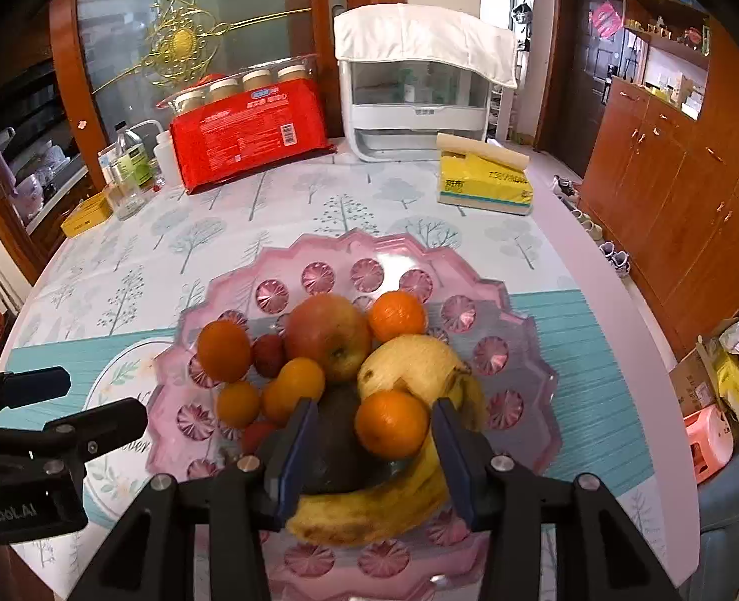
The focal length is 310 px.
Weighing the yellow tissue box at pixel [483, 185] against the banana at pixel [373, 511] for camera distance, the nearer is the banana.
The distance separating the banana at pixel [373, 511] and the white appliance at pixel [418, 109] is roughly 0.518m.
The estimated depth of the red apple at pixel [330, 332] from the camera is 0.205m.
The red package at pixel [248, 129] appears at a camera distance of 0.462m.
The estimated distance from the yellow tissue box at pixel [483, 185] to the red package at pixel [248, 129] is 0.410m.
